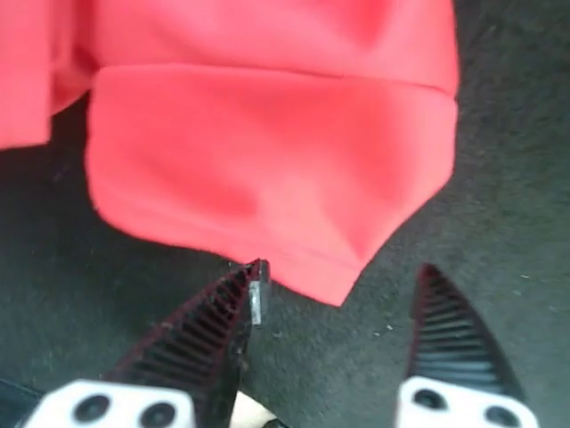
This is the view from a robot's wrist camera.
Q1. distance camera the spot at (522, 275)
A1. Approx. 17.9 cm.

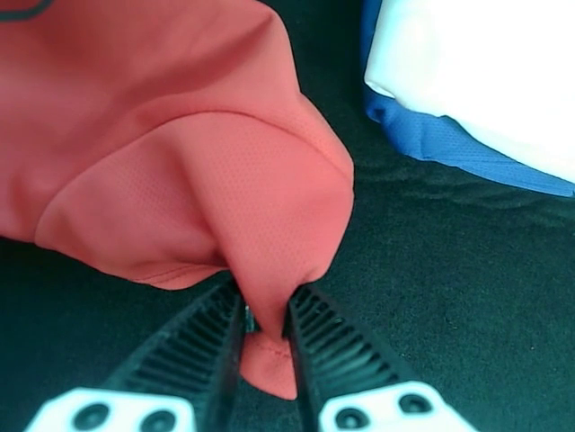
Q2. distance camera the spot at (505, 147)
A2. Approx. 15.7 cm.

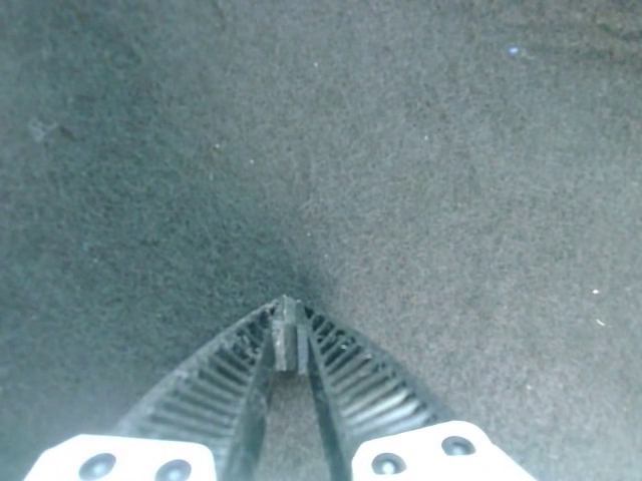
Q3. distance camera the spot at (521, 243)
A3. Approx. 14.8 cm.

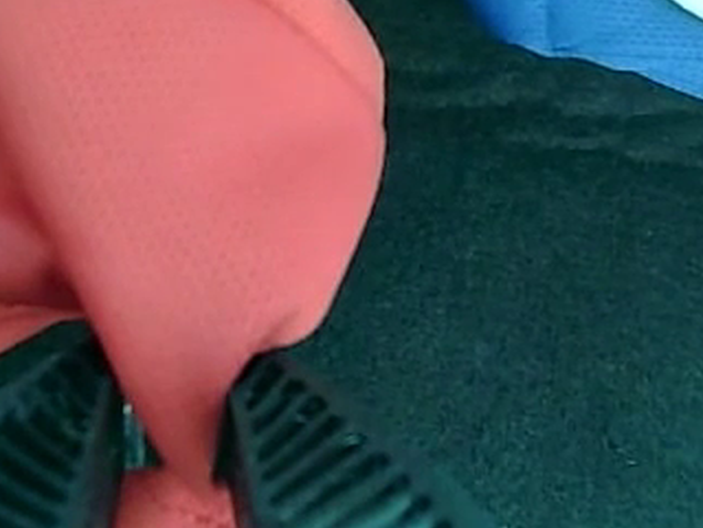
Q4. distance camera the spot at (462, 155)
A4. Approx. 19.2 cm.

